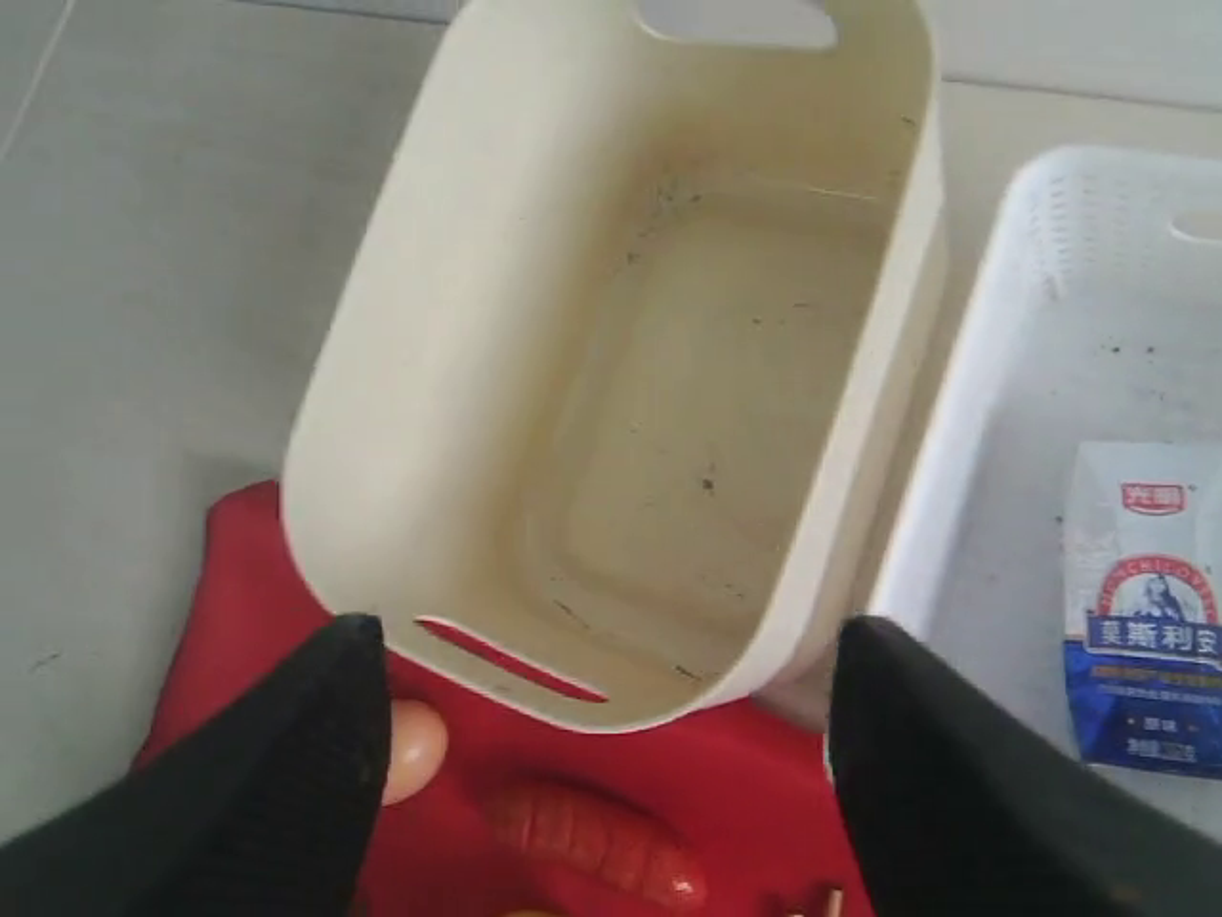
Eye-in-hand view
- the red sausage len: 89 millimetres.
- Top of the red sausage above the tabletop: 31 millimetres.
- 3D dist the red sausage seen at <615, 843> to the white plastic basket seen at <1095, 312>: 271 millimetres.
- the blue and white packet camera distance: 294 millimetres.
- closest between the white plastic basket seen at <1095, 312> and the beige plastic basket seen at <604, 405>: The white plastic basket.
